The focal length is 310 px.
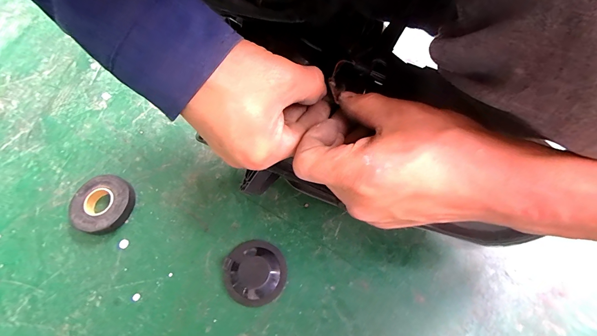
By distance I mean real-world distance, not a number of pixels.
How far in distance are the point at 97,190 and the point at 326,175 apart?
16.44 inches

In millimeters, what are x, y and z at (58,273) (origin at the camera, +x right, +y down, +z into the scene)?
(-333, 145, 425)

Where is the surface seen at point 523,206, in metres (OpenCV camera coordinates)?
(0.117, 0.020, 0.160)

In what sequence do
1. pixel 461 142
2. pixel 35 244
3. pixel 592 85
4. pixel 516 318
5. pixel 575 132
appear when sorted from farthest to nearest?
pixel 35 244, pixel 516 318, pixel 461 142, pixel 575 132, pixel 592 85

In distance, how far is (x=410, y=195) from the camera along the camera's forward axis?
171 mm

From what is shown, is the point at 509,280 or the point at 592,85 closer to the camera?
the point at 592,85

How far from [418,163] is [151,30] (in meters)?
0.15

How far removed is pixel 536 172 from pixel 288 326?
0.33 m

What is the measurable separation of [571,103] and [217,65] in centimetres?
16.4

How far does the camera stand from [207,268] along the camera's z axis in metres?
0.42

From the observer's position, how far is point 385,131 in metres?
0.18

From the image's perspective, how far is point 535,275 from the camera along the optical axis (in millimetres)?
400

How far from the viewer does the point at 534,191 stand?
155mm

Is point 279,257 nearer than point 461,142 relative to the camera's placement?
No

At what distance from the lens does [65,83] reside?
578mm

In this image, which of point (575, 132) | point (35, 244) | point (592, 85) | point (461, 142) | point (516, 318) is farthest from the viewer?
point (35, 244)

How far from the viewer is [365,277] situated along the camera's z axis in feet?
1.34

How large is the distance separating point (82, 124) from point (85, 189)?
0.15 m

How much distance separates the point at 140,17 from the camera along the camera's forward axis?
0.15m

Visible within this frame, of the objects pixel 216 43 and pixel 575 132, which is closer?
pixel 575 132

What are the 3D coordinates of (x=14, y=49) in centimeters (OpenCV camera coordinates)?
(-56.3, -23.5, 61.0)

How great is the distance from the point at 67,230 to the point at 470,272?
1.869 feet

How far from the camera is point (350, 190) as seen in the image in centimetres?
17.8
